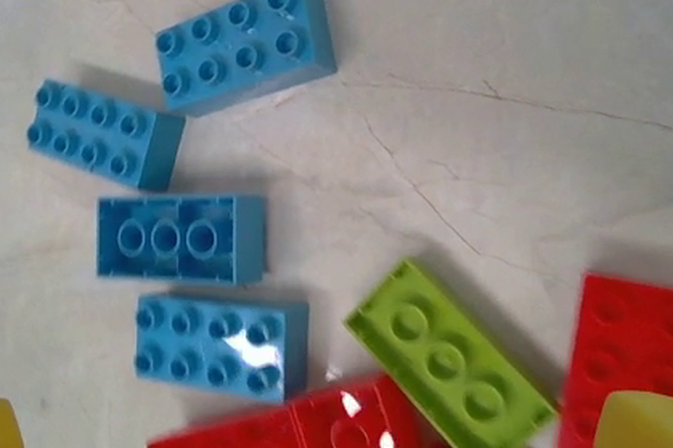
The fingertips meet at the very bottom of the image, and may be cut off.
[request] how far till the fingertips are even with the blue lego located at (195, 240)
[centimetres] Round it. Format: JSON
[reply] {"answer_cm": 13}
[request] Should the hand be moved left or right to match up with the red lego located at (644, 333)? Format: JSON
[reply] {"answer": "right"}
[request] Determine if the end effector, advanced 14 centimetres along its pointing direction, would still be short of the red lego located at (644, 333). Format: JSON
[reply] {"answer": false}
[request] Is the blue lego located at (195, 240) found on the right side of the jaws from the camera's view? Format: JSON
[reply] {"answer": false}
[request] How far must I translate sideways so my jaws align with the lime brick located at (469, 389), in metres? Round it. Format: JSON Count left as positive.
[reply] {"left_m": -0.05}
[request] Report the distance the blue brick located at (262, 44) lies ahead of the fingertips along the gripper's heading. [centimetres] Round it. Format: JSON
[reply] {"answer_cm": 15}
